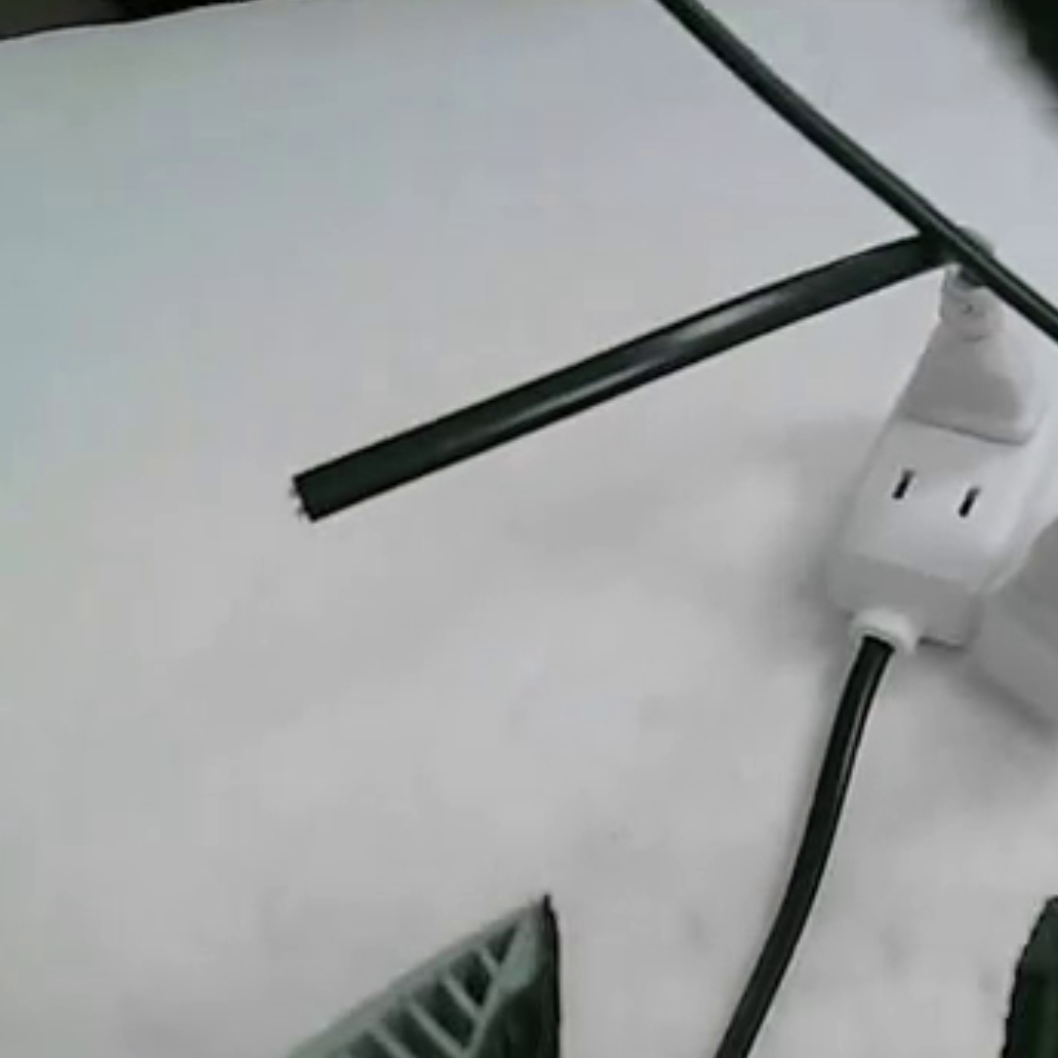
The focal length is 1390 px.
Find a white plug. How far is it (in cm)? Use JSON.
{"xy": [936, 527], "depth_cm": 24.9}
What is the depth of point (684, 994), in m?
0.23
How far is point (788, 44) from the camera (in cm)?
37.7
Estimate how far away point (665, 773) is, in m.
0.25
